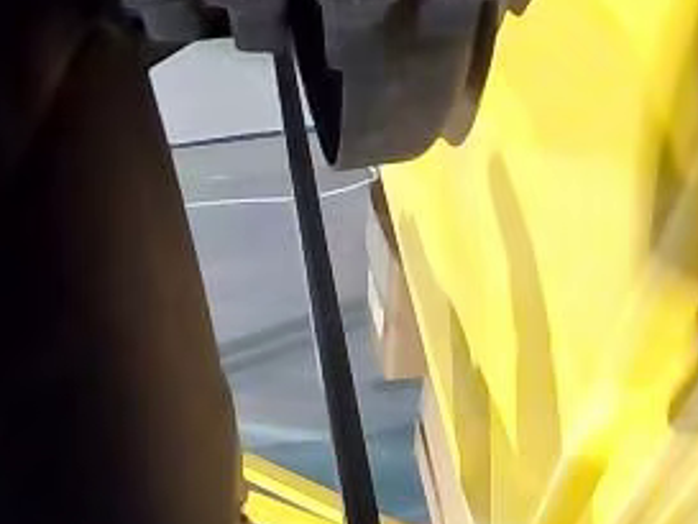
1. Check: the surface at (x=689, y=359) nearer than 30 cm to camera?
Yes
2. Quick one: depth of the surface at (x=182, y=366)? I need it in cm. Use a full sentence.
The distance between the lens and the surface at (x=182, y=366) is 7 cm.
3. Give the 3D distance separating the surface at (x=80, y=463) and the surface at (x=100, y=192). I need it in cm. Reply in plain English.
Straight-line distance, the surface at (x=80, y=463) to the surface at (x=100, y=192): 2 cm.
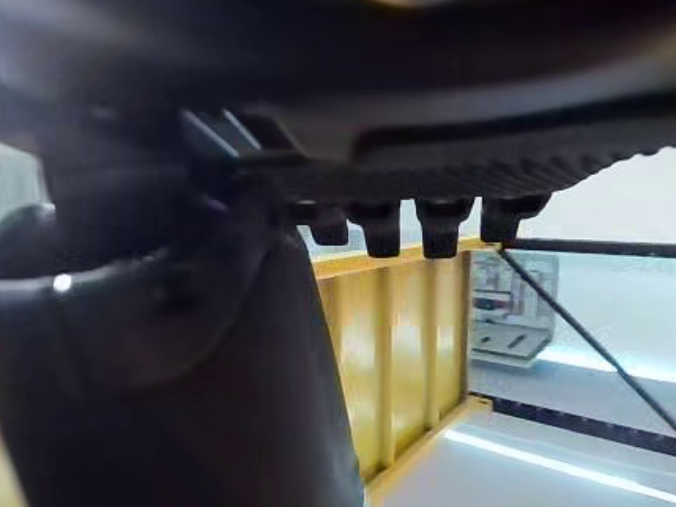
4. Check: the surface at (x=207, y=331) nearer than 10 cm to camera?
Yes
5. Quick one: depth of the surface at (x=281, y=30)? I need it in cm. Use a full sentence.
The distance between the lens and the surface at (x=281, y=30) is 5 cm.
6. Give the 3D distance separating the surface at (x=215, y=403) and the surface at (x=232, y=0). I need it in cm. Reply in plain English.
Straight-line distance, the surface at (x=215, y=403) to the surface at (x=232, y=0): 6 cm.
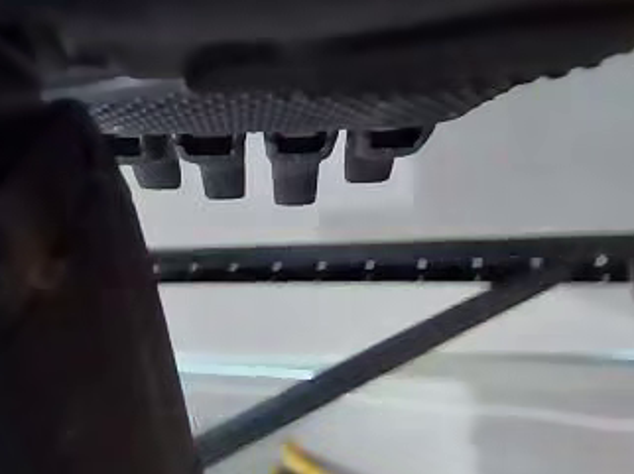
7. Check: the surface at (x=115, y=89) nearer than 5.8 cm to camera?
No
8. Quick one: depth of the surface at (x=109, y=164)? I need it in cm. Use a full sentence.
The distance between the lens and the surface at (x=109, y=164) is 6 cm.
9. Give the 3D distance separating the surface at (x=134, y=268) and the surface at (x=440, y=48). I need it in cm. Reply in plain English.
Straight-line distance, the surface at (x=134, y=268) to the surface at (x=440, y=48): 4 cm.
